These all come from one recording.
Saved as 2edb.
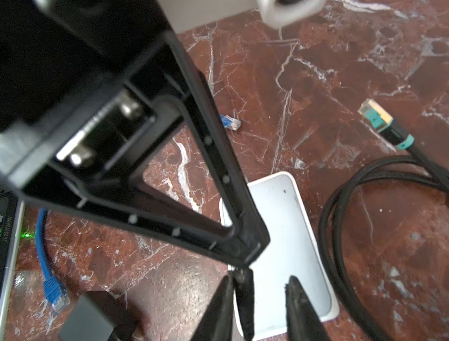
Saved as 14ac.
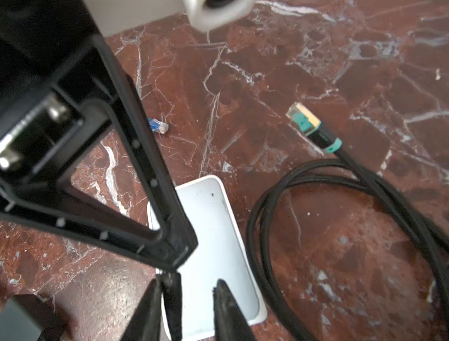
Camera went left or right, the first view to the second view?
Right
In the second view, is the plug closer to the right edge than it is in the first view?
No
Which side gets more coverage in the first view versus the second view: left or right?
Left
